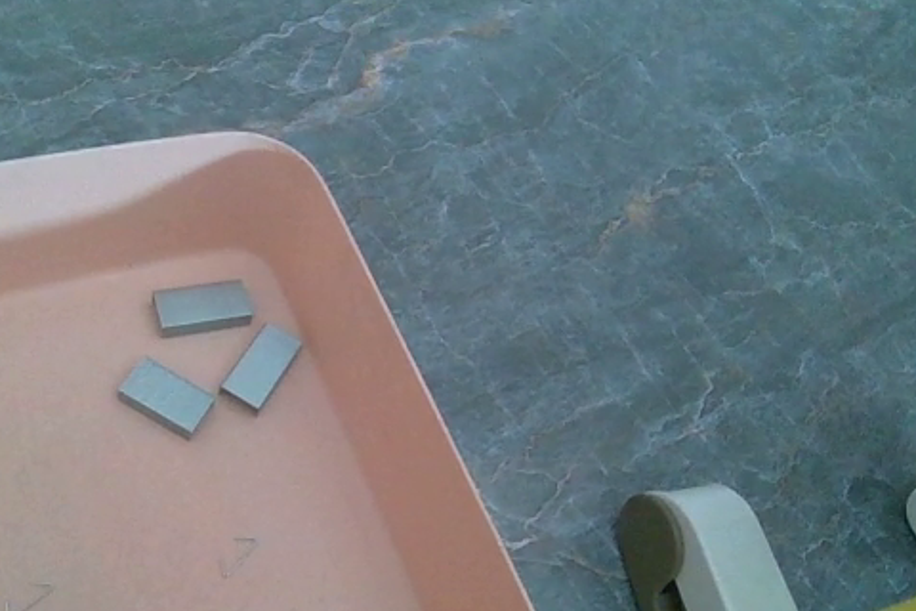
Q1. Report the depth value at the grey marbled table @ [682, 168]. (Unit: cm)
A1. 30.5 centimeters

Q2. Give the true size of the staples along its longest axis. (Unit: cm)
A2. 2.7 centimeters

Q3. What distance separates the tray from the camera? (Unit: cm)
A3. 18.6 centimeters

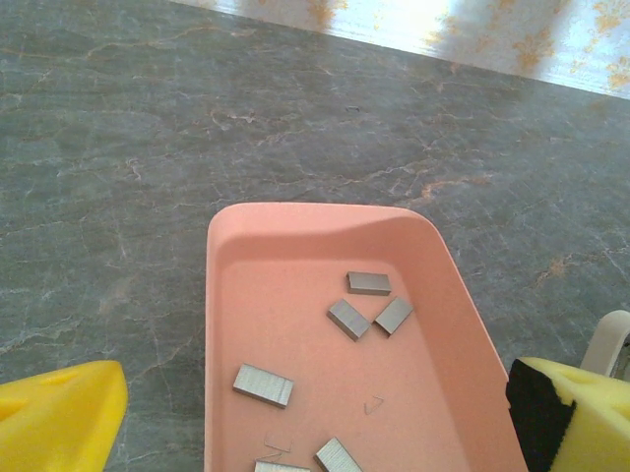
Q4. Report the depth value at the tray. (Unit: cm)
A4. 22.3 centimeters

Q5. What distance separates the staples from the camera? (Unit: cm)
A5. 21.9 centimeters

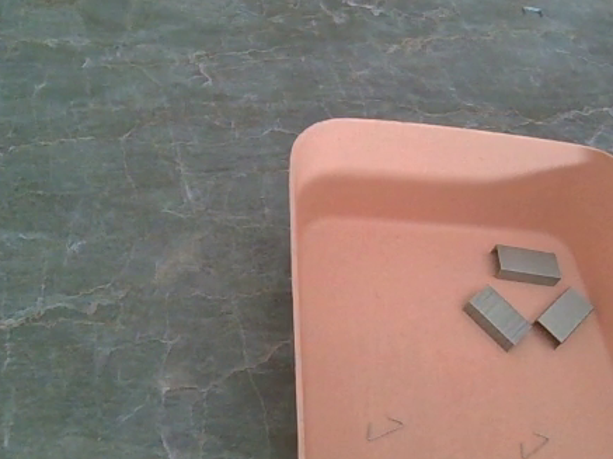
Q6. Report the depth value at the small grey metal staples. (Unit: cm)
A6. 19.9 centimeters

